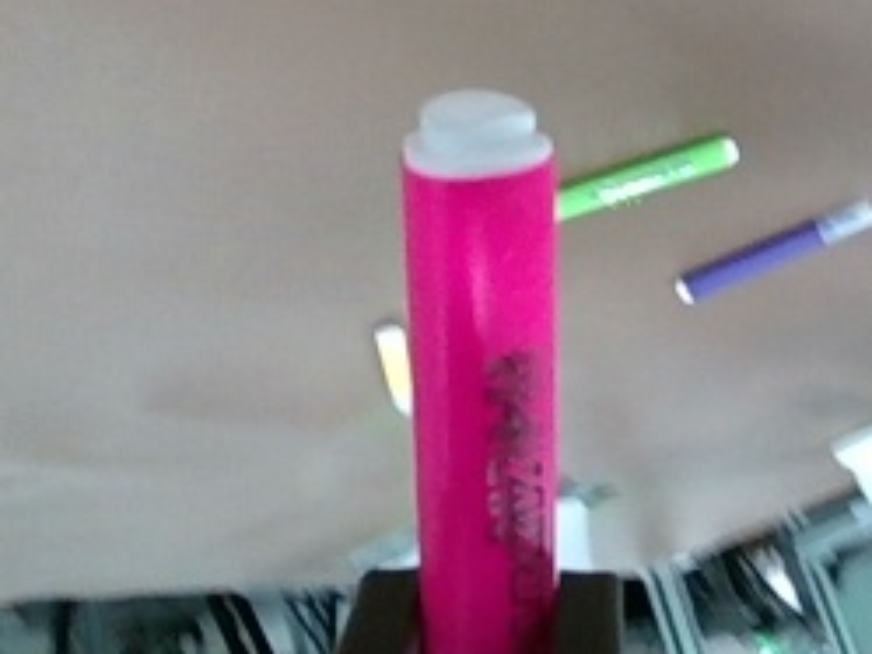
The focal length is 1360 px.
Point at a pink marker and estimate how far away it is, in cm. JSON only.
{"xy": [478, 159], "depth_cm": 12.4}
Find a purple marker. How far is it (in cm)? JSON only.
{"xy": [852, 218], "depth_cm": 85.9}
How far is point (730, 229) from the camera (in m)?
0.824
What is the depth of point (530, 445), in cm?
13.5
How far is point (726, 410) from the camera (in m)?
1.261
